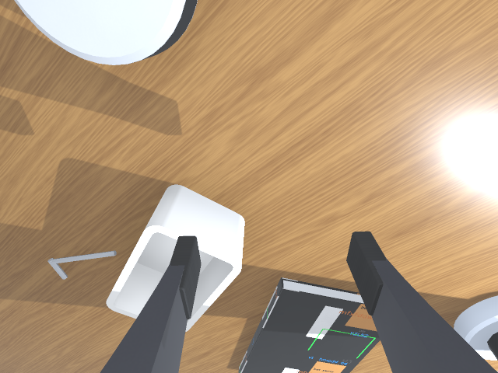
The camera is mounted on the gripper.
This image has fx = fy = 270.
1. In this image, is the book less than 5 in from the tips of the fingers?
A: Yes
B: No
B: No
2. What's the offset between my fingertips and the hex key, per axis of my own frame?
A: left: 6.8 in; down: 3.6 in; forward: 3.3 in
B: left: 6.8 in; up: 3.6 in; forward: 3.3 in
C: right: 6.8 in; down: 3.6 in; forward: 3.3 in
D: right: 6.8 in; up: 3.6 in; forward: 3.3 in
A: left: 6.8 in; down: 3.6 in; forward: 3.3 in
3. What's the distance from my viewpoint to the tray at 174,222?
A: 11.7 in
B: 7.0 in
B: 7.0 in
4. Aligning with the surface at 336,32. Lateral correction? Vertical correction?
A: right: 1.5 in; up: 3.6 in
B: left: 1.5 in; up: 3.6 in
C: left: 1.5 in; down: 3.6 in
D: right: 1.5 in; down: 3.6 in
A: right: 1.5 in; up: 3.6 in
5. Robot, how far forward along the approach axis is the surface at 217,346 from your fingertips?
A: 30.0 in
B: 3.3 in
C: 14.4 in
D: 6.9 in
B: 3.3 in
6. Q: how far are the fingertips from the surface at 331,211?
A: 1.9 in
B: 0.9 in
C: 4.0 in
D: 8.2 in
C: 4.0 in
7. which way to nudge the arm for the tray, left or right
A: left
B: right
A: left
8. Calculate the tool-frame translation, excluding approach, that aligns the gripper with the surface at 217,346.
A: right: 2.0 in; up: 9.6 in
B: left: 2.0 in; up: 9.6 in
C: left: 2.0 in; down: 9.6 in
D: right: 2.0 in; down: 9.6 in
C: left: 2.0 in; down: 9.6 in
